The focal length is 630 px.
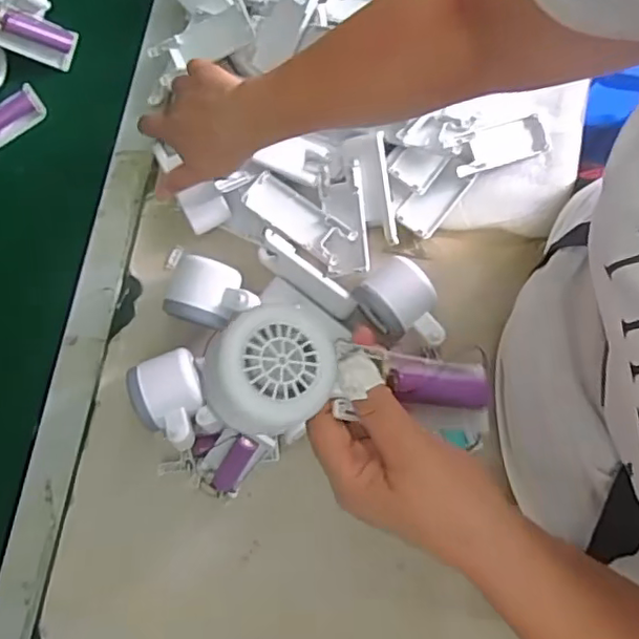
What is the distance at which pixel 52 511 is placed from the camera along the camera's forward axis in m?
0.54

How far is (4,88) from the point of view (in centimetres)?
59.7

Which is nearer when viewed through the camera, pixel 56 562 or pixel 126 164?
pixel 56 562

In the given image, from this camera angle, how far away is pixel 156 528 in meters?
0.54

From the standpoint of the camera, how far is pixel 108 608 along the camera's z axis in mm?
527

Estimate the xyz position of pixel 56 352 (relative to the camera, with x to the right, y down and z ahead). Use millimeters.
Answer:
(-241, 29, 570)

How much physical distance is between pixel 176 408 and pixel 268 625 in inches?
7.52

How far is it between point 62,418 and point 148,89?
31.8 centimetres

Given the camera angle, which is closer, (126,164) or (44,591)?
(44,591)

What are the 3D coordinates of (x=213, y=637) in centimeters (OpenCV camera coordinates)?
(-8.7, 25.5, 53.1)

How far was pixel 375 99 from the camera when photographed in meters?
0.39

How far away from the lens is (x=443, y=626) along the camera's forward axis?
1.742ft

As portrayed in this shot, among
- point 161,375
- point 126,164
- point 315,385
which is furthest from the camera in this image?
point 126,164

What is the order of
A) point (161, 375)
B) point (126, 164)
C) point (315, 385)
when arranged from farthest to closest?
point (126, 164) → point (161, 375) → point (315, 385)

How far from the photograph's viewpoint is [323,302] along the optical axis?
1.866 feet

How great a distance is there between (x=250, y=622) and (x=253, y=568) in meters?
0.04

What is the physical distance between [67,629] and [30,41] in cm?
52.5

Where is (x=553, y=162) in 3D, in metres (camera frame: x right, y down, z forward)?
(0.222, -0.151, 0.592)

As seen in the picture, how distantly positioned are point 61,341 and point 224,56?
1.007ft

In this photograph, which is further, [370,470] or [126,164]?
[126,164]

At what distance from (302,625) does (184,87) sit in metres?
0.45

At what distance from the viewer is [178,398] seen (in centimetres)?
52.3

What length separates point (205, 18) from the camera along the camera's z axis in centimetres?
57.0
